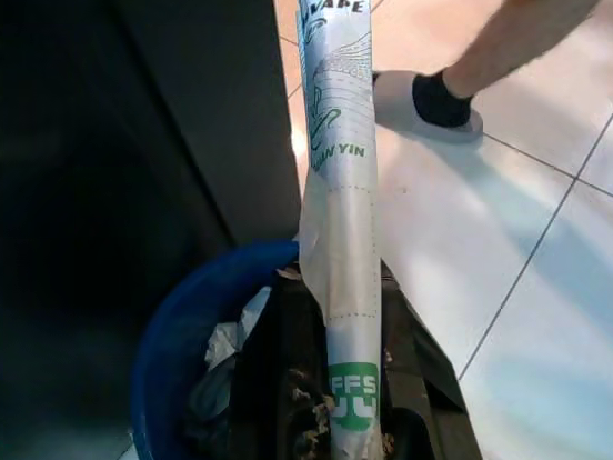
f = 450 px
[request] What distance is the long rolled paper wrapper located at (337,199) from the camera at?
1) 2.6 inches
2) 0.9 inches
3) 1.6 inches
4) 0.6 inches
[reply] 1) 2.6 inches
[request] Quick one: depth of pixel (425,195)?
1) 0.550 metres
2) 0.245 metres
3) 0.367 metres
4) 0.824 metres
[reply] 4) 0.824 metres
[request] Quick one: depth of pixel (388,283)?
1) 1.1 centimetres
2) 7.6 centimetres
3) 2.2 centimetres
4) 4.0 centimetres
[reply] 2) 7.6 centimetres
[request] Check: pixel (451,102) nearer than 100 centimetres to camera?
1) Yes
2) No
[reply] 1) Yes
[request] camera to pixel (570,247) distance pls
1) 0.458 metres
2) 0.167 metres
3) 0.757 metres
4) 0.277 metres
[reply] 3) 0.757 metres
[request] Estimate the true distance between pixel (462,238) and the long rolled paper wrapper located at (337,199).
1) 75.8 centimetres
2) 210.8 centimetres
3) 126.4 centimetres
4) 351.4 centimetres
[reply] 1) 75.8 centimetres
